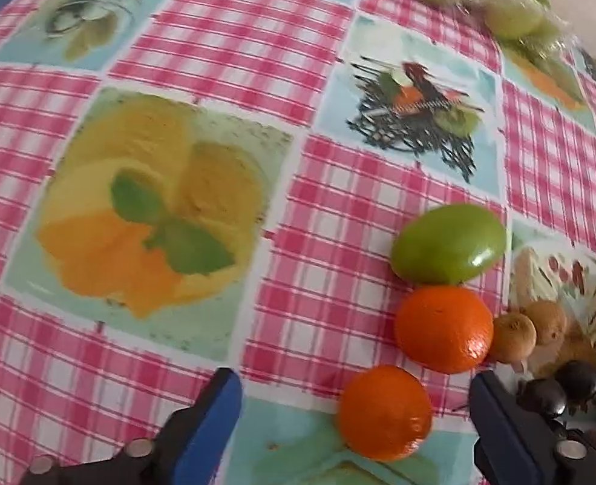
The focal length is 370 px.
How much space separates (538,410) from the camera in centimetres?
13.7

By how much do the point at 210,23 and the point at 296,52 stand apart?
6.1cm

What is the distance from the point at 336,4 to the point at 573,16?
1.083 ft

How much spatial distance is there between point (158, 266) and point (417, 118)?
0.543 feet

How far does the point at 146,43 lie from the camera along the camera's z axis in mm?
193

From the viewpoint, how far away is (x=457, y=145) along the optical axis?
0.681ft

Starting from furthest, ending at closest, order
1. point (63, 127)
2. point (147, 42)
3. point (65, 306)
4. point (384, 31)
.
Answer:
point (384, 31)
point (147, 42)
point (63, 127)
point (65, 306)

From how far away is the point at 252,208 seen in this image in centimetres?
16.8

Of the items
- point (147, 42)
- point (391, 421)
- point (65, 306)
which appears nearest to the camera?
point (391, 421)

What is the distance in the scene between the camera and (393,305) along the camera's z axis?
164 millimetres

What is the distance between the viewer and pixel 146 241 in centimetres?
15.4

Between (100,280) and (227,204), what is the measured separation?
0.07m

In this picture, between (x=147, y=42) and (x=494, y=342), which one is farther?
(x=147, y=42)

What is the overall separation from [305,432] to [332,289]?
0.205ft

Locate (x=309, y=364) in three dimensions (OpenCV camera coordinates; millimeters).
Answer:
(4, 50, 148)

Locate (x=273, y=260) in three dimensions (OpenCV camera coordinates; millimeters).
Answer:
(-11, 8, 161)

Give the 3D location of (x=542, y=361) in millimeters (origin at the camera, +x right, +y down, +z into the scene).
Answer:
(136, 66, 167)

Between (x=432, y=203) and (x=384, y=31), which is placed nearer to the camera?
(x=432, y=203)

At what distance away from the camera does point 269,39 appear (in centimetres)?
20.8

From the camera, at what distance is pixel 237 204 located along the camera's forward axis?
167 mm

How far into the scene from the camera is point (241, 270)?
15.7cm

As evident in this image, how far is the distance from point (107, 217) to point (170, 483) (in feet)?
0.41
